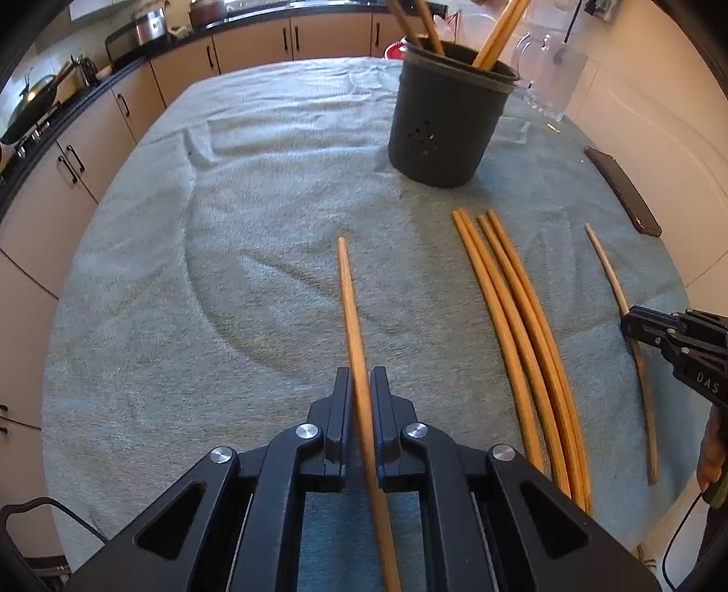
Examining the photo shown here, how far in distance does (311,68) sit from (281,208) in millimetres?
335

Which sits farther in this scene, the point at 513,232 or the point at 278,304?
the point at 513,232

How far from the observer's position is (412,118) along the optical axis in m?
0.154

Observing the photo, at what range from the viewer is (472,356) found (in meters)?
0.138

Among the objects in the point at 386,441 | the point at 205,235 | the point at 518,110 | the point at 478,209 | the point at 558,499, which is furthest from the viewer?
the point at 518,110

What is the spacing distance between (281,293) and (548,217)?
21.8 centimetres

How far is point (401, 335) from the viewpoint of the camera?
0.464 ft

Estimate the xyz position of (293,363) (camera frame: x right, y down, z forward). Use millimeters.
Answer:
(-33, 29, 132)

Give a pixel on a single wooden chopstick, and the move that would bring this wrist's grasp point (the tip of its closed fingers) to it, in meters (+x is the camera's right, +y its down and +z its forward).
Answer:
(351, 318), offset (-0.005, -0.027, 0.010)

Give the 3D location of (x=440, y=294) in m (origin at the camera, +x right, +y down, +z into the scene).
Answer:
(0.044, -0.005, 0.153)

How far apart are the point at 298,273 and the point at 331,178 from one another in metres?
0.084

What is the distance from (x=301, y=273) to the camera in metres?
0.154

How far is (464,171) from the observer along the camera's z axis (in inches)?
7.12

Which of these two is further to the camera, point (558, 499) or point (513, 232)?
point (513, 232)

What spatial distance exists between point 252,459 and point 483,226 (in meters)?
0.188

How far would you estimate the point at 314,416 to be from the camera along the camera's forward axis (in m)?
0.088

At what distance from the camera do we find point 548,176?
0.722 ft

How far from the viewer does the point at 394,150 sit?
189 millimetres
